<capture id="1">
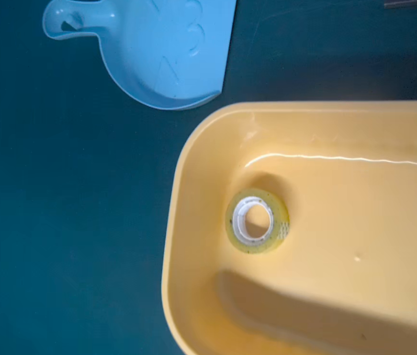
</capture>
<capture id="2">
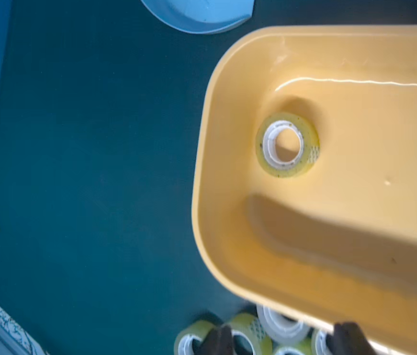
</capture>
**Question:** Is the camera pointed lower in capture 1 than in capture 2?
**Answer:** no

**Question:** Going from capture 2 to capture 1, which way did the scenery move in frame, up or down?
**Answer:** down

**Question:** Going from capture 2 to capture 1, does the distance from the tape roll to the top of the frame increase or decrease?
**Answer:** increase

